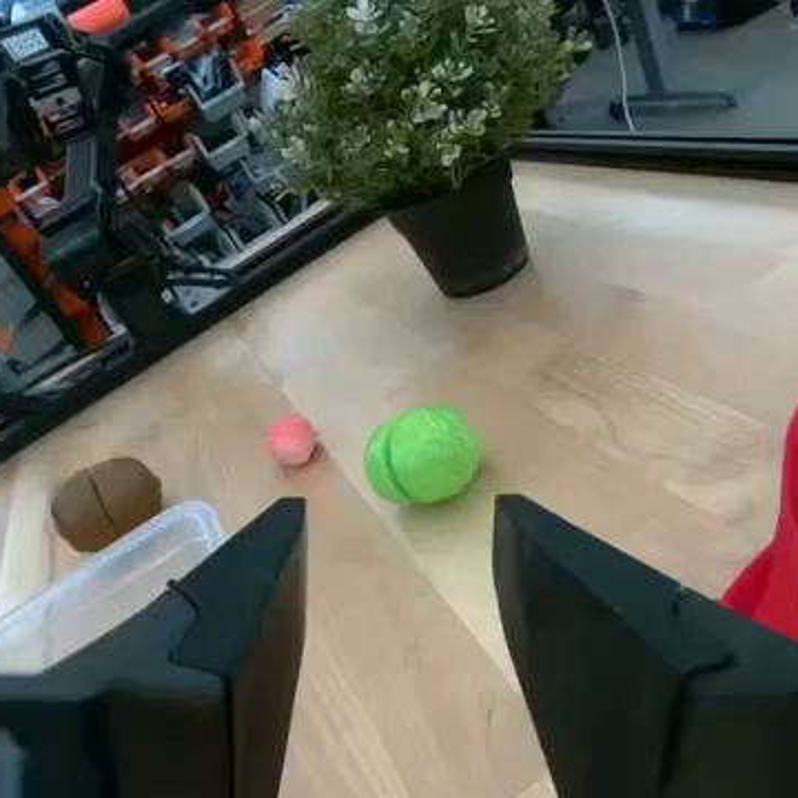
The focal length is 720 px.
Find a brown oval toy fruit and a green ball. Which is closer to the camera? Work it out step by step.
Brown oval toy fruit: pixel (107, 499), depth ≈ 42.6 cm
Green ball: pixel (422, 451), depth ≈ 31.3 cm
Comparison: 31.3 < 42.6
Answer: green ball
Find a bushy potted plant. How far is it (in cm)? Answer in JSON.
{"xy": [417, 89], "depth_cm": 37.5}
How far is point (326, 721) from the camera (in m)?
0.265
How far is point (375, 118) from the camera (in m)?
0.395
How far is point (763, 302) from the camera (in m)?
0.334
